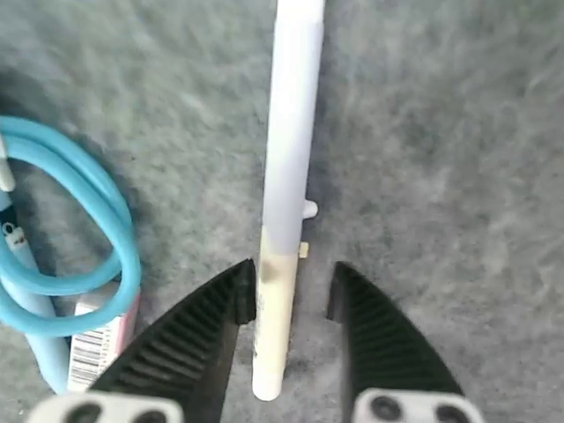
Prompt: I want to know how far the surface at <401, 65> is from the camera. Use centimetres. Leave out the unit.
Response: 10.7

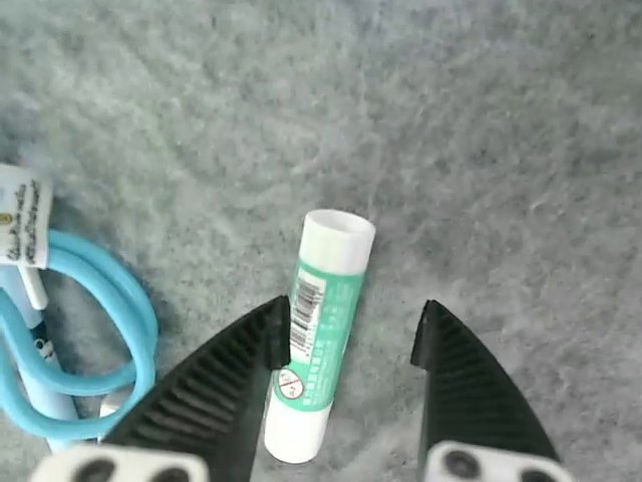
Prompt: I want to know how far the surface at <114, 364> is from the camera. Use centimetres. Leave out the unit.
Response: 15.3

